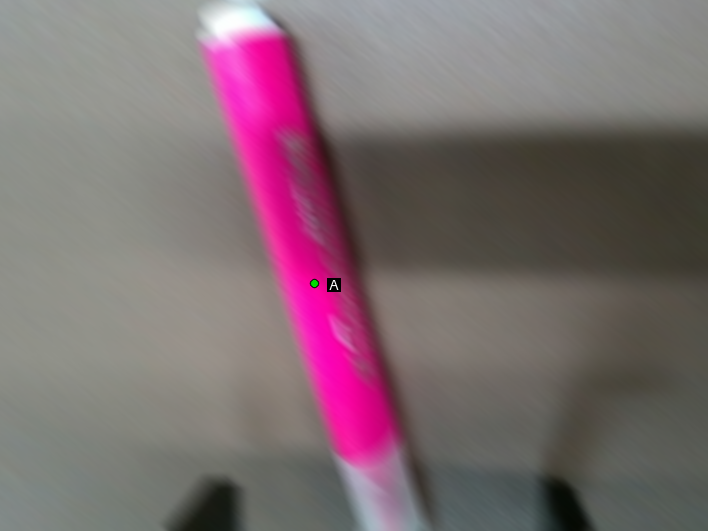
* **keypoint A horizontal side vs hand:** Left.
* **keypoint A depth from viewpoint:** 0.129 metres.
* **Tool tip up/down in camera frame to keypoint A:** Up.
